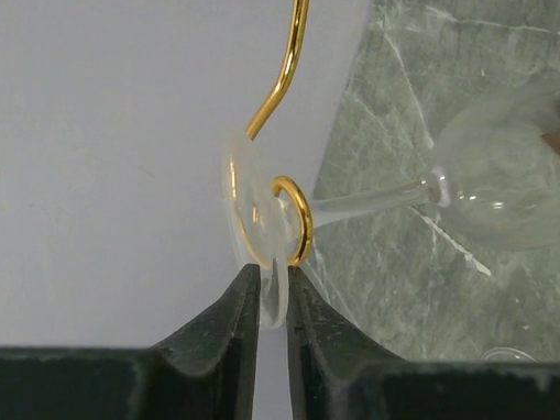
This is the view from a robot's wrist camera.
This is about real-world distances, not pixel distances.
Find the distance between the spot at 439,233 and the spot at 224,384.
37.2 centimeters
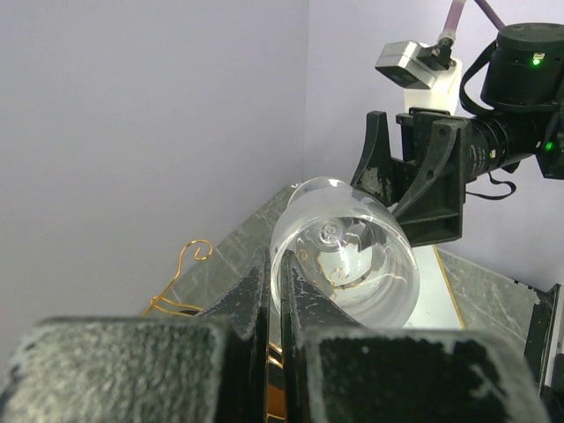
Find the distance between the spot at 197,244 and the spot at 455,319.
58.9 centimeters
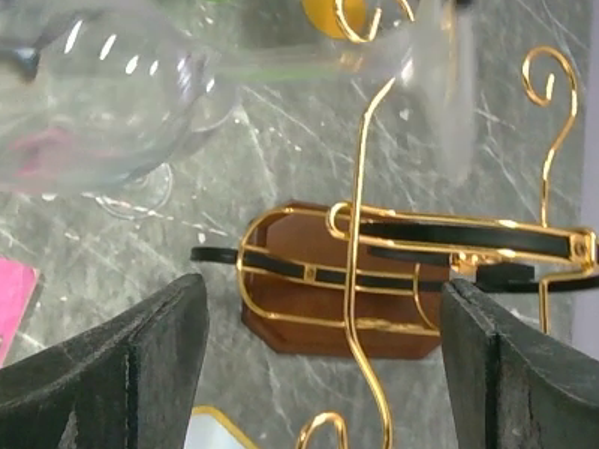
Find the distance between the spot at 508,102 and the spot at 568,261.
44.9 centimeters
